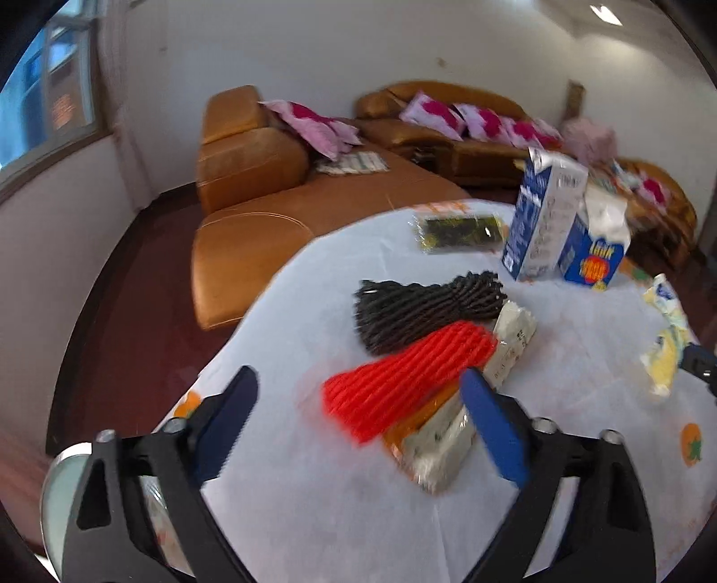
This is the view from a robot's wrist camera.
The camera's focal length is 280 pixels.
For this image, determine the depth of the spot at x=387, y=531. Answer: 10 cm from the camera.
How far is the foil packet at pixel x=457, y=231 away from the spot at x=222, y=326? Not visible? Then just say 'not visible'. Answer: Roughly 60 cm.
